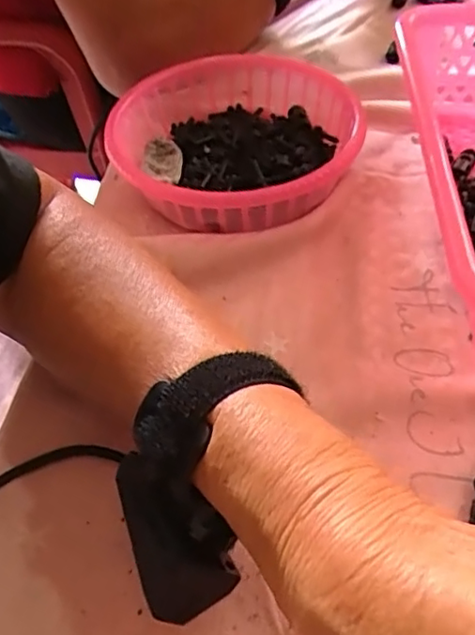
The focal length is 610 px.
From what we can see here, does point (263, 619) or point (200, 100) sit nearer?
point (263, 619)

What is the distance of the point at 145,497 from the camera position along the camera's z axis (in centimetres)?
26.1

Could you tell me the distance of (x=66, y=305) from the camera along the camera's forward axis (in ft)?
0.88

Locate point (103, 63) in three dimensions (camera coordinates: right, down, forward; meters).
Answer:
(-0.109, -0.208, 0.505)

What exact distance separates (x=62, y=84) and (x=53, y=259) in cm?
49.6

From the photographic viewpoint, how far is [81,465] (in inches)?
11.86

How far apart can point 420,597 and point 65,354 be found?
0.19 metres

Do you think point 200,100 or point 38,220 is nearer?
point 38,220

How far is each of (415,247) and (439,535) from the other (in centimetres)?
24.8

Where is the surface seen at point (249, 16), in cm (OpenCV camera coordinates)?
(1.1, -26.4, 53.9)

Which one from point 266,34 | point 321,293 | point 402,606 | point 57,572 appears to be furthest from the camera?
point 266,34

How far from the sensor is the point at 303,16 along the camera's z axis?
59.6 centimetres

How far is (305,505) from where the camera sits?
179 millimetres

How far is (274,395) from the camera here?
21.7cm

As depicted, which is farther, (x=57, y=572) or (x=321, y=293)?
(x=321, y=293)

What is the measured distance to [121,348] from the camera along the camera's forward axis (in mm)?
247

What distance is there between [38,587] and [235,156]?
299 mm

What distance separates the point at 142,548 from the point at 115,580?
0.076ft

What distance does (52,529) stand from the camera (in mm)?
283

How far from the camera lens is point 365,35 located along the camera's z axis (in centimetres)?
58.0

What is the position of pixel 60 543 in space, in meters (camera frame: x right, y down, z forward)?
(-0.081, 0.104, 0.279)

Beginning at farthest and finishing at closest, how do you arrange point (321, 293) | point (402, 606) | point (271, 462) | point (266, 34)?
1. point (266, 34)
2. point (321, 293)
3. point (271, 462)
4. point (402, 606)
